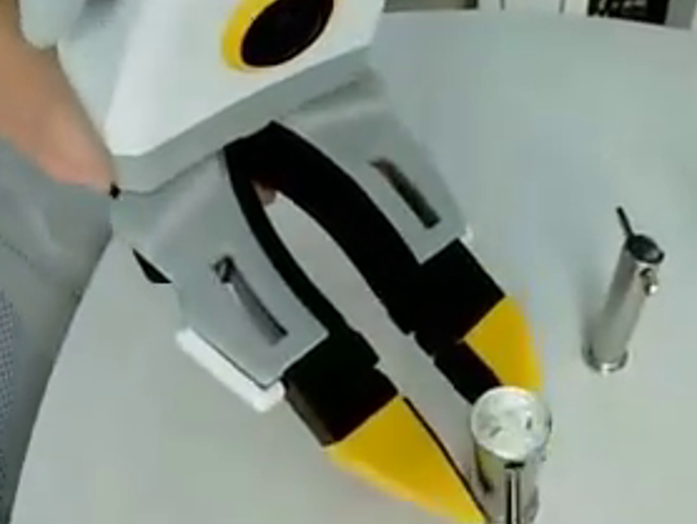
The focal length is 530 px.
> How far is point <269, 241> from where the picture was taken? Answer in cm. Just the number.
14.1
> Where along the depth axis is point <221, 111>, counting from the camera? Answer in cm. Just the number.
12.2
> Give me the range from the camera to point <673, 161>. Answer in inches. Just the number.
10.9
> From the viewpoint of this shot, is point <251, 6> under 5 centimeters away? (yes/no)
No.
